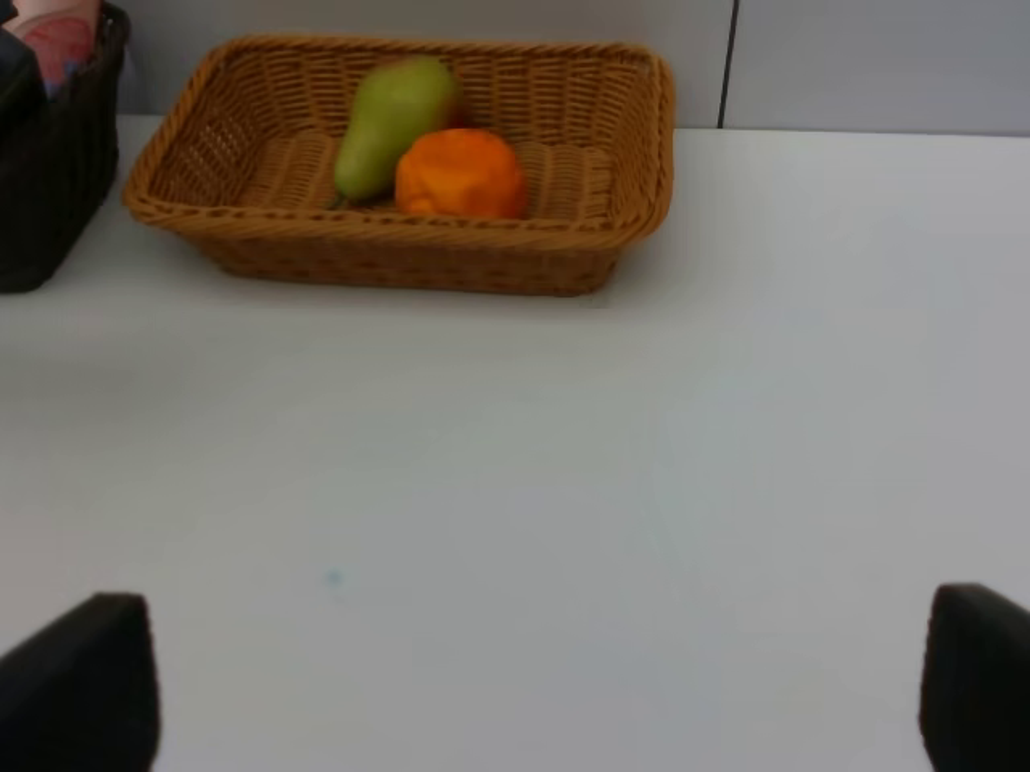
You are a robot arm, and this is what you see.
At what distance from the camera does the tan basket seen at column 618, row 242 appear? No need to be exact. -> 49 cm
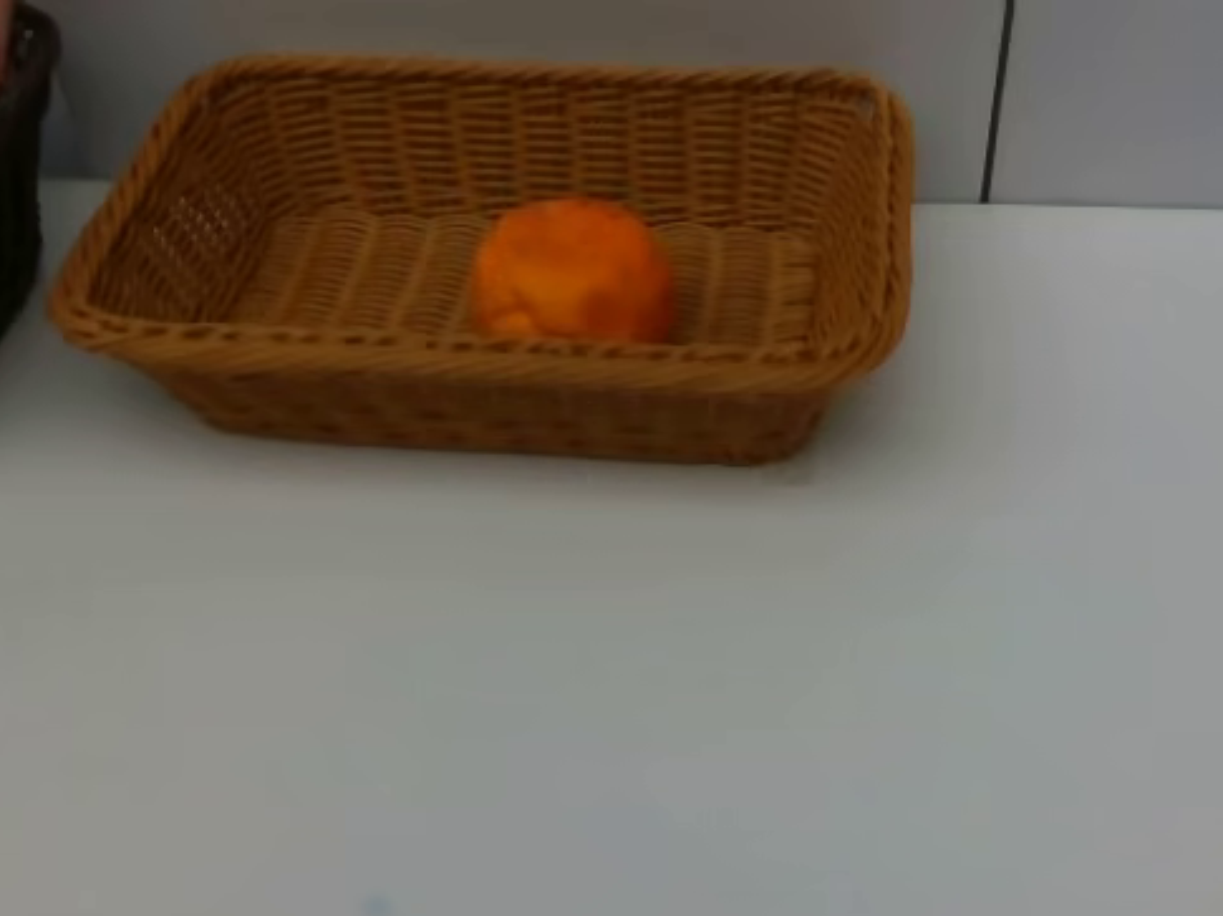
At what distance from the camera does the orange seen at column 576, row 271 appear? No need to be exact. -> 53 cm
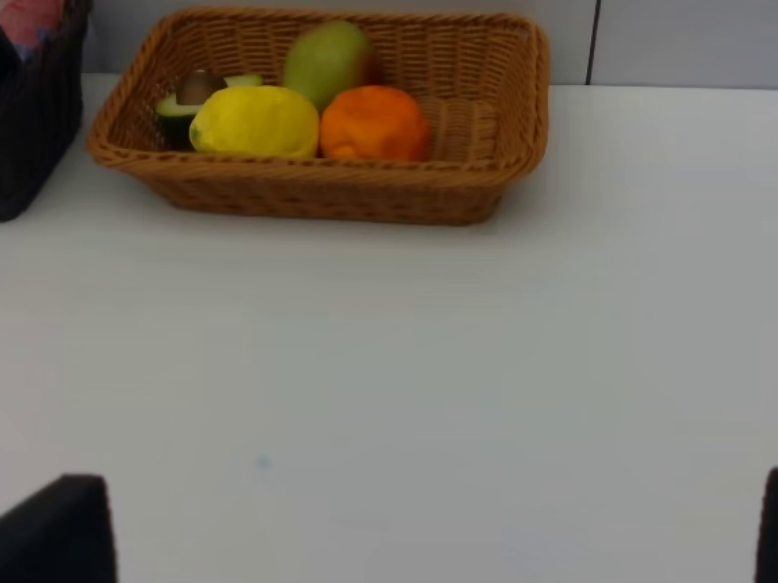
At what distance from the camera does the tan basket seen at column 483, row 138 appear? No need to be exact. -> 61 cm
